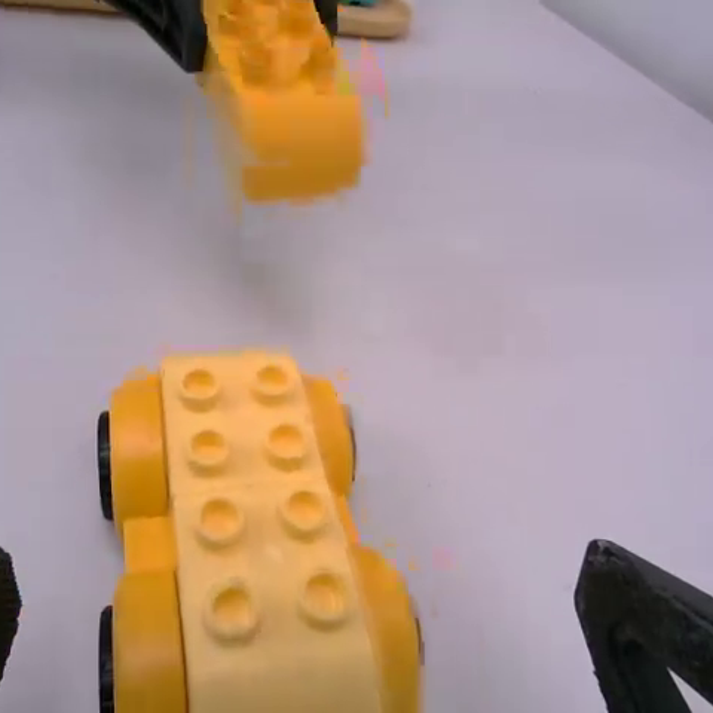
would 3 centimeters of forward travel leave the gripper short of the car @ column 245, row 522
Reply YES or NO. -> NO
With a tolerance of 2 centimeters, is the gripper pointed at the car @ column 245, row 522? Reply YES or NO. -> YES
